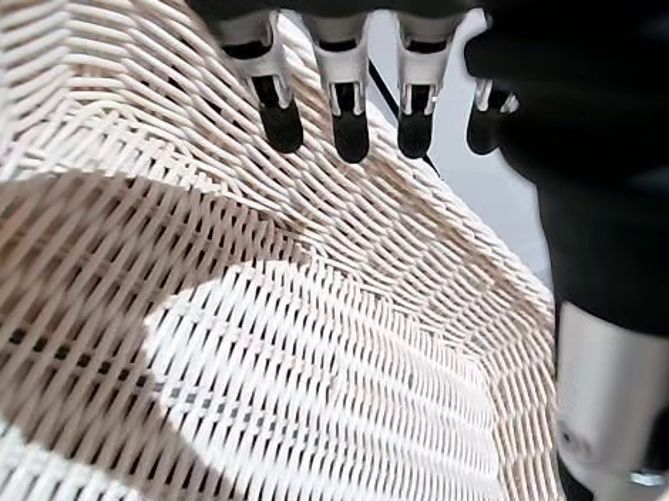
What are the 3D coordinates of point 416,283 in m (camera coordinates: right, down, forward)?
(0.045, 0.018, 0.239)

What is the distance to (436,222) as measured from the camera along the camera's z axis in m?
0.215

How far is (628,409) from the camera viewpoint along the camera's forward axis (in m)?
0.066

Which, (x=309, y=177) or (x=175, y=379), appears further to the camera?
(x=309, y=177)

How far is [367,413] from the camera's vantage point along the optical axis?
20.0 cm

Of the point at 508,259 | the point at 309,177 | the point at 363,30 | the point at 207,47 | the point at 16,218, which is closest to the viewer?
the point at 363,30

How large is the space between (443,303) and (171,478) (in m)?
0.168

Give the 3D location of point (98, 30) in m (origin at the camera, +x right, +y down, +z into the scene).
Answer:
(-0.075, -0.070, 0.151)

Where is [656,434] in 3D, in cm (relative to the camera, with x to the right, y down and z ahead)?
(5.1, 2.9, 6.7)

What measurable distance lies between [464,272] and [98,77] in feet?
0.600

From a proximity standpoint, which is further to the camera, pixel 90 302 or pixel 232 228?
pixel 232 228

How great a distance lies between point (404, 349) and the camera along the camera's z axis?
0.236 metres

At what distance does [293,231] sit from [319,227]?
0.012 metres

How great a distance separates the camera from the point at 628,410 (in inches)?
2.61

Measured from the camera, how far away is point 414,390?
227mm

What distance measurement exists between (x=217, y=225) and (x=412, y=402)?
12.9cm

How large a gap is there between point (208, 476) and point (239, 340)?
0.156 feet

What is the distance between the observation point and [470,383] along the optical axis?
0.875ft

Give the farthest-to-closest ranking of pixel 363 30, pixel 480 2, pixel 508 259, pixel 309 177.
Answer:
pixel 508 259, pixel 309 177, pixel 363 30, pixel 480 2

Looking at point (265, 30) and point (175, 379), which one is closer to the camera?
point (265, 30)

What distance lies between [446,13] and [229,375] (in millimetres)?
133

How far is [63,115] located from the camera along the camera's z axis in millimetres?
156

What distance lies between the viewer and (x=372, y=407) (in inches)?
7.95
